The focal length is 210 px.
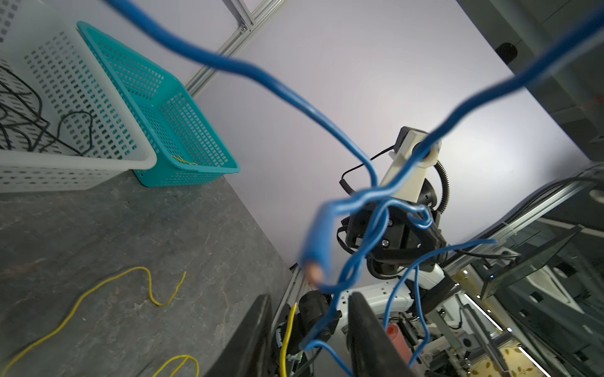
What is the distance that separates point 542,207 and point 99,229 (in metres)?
1.07

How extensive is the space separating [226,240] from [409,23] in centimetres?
85.1

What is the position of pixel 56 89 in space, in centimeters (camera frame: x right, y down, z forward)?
(-42.1, -15.1, 35.8)

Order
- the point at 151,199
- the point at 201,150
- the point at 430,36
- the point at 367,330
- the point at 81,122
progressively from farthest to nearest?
the point at 430,36 → the point at 201,150 → the point at 151,199 → the point at 81,122 → the point at 367,330

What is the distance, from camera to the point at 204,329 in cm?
35.5

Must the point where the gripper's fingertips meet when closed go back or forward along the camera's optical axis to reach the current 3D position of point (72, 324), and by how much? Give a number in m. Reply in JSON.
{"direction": "forward", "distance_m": 0.142}

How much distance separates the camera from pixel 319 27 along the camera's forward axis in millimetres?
742

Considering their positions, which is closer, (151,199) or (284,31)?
(151,199)

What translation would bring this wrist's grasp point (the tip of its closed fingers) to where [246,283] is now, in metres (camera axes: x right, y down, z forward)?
(-0.141, 0.168, 0.411)

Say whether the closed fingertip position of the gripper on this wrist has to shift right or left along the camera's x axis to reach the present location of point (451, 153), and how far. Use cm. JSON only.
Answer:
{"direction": "right", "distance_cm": 48.3}

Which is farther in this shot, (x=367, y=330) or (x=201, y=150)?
(x=201, y=150)

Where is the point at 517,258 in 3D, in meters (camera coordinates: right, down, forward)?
(0.537, 0.174, 0.541)

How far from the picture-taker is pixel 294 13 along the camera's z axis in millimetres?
750

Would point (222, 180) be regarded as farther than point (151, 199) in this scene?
Yes

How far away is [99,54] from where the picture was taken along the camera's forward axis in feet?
1.29

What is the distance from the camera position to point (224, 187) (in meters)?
0.70

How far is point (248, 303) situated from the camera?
18.67 inches

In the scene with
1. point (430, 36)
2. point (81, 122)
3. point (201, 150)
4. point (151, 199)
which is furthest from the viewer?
point (430, 36)

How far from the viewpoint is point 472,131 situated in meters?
0.69

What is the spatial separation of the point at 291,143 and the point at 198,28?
1.418 feet

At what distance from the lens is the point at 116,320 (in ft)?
0.88

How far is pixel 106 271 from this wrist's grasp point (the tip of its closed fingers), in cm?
34.2

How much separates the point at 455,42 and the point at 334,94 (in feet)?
1.34

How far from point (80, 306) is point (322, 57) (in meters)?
0.81

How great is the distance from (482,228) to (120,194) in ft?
3.22

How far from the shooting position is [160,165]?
0.40 meters

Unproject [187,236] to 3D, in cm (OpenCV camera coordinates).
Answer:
(-24.9, 9.9, 44.6)
